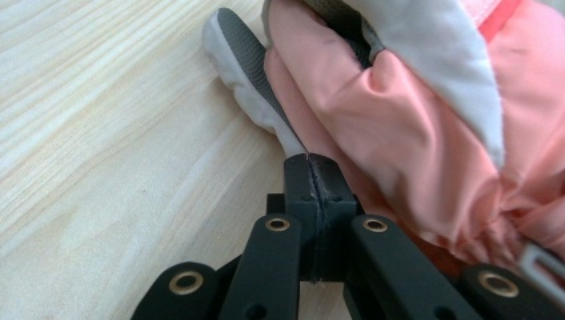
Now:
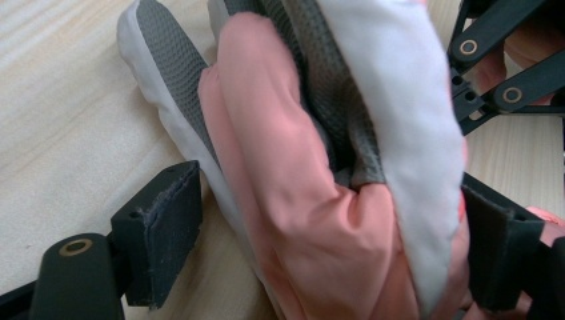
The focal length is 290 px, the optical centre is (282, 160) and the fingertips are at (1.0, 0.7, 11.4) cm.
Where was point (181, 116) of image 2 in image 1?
[254, 89]
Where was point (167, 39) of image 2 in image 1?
[239, 33]
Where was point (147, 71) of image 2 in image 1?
[226, 59]
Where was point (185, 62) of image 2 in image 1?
[254, 49]
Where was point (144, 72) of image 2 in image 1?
[224, 60]
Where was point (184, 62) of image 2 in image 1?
[253, 49]
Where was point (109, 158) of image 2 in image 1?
[198, 131]
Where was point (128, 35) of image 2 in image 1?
[211, 34]
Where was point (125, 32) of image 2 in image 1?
[209, 33]
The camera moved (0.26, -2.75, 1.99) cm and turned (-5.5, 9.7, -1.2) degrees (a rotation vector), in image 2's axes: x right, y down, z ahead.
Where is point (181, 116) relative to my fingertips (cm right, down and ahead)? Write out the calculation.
Match in image 1: (254, 89)
Lens distortion: small
With the camera's turn undone = (254, 89) rotated by (5.5, -9.7, 1.2) degrees = (203, 55)
Shift in y = 55 − 116 = -61 px
Pixels from centre = 55 − 160 = -105 px
Depth = (focal length × move down − pixels from centre × move ahead) ÷ shift = (290 × (-2.75) − (-105) × 1.99) ÷ (-61) = (-797.5 − (-208.95)) ÷ (-61) = -588.55 ÷ (-61) = 9.6 cm
Right of the camera = (x − centre x) × depth ÷ focal length = (181 − 282) × 9.6 ÷ 290 = -3.3 cm
Down from the camera = (y − centre y) × depth ÷ focal length = (116 − 160) × 9.6 ÷ 290 = -1.5 cm
Offset = (right, down, depth) − fingertips = (-3.3, -1.5, 9.6) − (1.0, 0.7, 11.4) = (-4.3, -2.2, -1.8) cm
If I closed now, would that point be between the fingertips? no
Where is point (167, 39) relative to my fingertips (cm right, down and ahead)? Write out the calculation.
Match in image 1: (239, 33)
Lens distortion: small
With the camera's turn undone = (239, 33) rotated by (5.5, -9.7, 1.2) degrees = (187, -10)
Shift in y = -10 − 39 = -49 px
Pixels from centre = -10 − 160 = -170 px
Depth = (focal length × move down − pixels from centre × move ahead) ÷ shift = (290 × (-2.75) − (-170) × 1.99) ÷ (-49) = (-797.5 − (-338.3)) ÷ (-49) = -459.2 ÷ (-49) = 9.4 cm
Right of the camera = (x − centre x) × depth ÷ focal length = (167 − 282) × 9.4 ÷ 290 = -3.7 cm
Down from the camera = (y − centre y) × depth ÷ focal length = (39 − 160) × 9.4 ÷ 290 = -3.9 cm
Offset = (right, down, depth) − fingertips = (-3.7, -3.9, 9.4) − (1.0, 0.7, 11.4) = (-4.7, -4.6, -2.0) cm
If I closed now, would that point be between the fingertips? no
